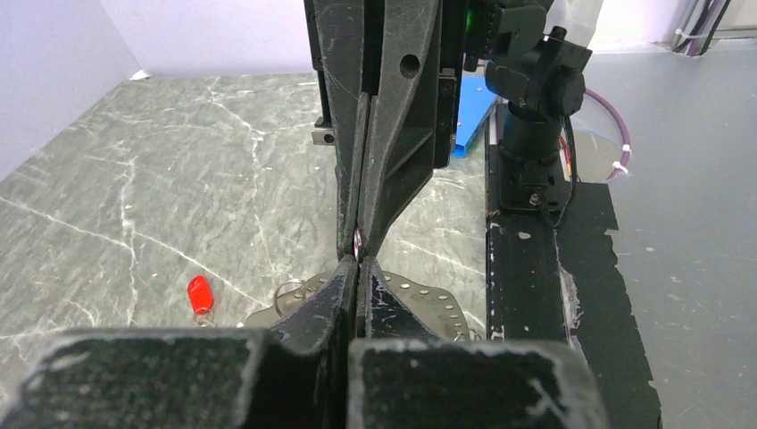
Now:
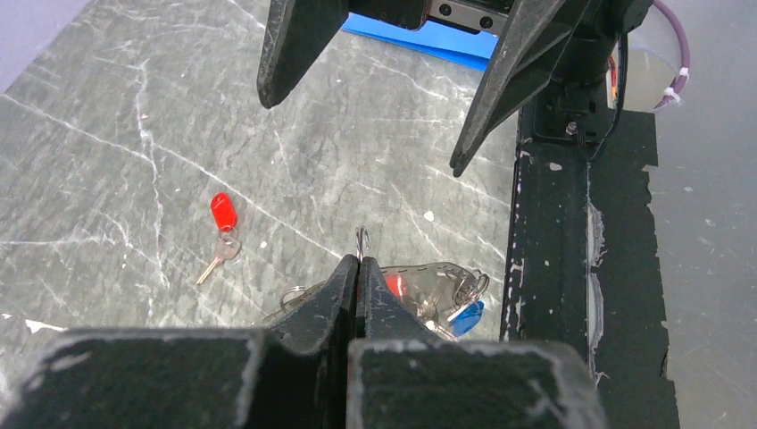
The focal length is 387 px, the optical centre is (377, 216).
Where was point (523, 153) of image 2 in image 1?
[493, 224]
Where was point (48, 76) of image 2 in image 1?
[38, 174]
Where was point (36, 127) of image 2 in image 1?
[17, 221]
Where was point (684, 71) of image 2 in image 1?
[626, 148]
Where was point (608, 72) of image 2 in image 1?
[561, 151]
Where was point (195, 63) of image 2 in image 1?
[181, 158]
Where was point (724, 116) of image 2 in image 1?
[668, 184]
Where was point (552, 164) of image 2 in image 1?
[521, 233]
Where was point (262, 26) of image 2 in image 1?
[246, 124]
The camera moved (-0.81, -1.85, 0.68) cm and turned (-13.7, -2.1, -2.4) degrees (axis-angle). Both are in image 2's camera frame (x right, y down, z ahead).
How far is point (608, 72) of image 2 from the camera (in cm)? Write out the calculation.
In image 1: (561, 151)
Lens distortion: small
With the camera's turn undone = (561, 151) rotated by (13.7, 2.1, 2.4) degrees = (598, 57)
Parallax in y = 57 - 72 = -15 px
Pixels from centre = 57 - 216 = -159 px
Depth = (focal length * move down - pixels from centre * move ahead) / parallax = (387 * (-1.85) - (-159) * 0.68) / (-15) = (-715.95 - (-108.12)) / (-15) = -607.83 / (-15) = 40.5 cm
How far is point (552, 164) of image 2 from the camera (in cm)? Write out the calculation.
In image 1: (521, 233)
Lens distortion: small
With the camera's turn undone = (521, 233) rotated by (13.7, 2.1, 2.4) degrees = (541, 146)
Parallax in y = 146 - 164 = -18 px
Pixels from centre = 146 - 216 = -70 px
Depth = (focal length * move down - pixels from centre * move ahead) / parallax = (387 * (-1.85) - (-70) * 0.68) / (-18) = (-715.95 - (-47.6)) / (-18) = -668.35 / (-18) = 37.1 cm
